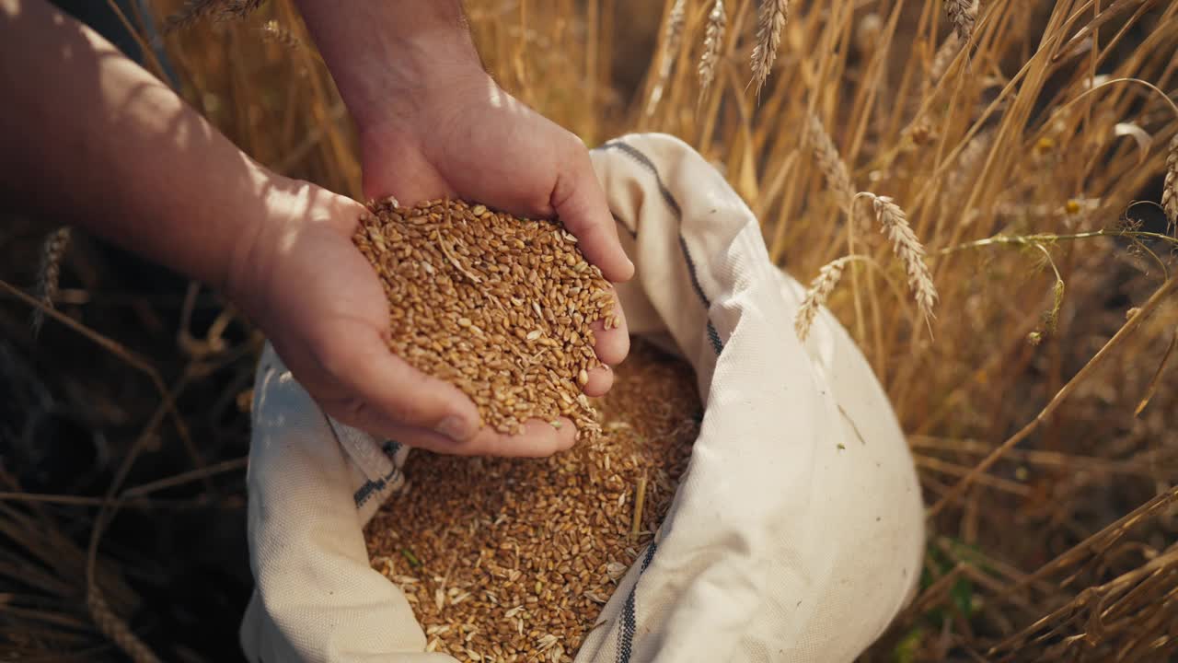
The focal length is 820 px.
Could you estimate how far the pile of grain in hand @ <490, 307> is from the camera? 16.2 in.
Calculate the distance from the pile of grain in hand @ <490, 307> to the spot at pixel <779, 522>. 6.8 in.
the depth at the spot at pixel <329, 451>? 16.9 in.
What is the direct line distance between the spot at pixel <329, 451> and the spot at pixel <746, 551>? 8.6 in.
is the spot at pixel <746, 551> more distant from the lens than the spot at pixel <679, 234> No.
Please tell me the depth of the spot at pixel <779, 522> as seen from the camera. 14.8 in.
